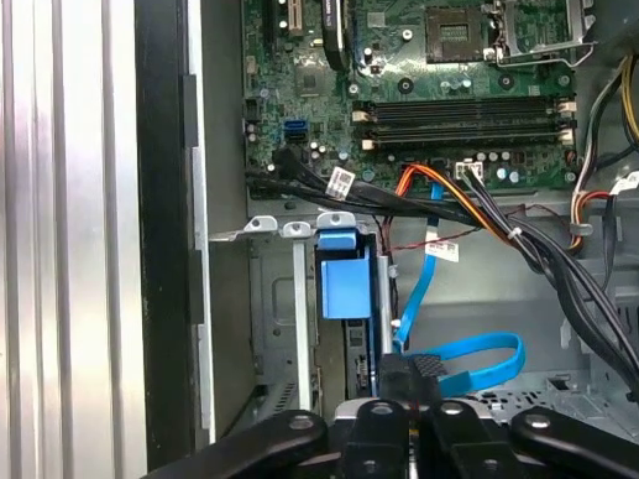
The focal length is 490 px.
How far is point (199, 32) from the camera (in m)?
0.215
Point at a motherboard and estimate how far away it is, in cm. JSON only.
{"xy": [417, 21], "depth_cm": 36.7}
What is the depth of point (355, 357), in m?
0.224
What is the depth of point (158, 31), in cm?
20.8
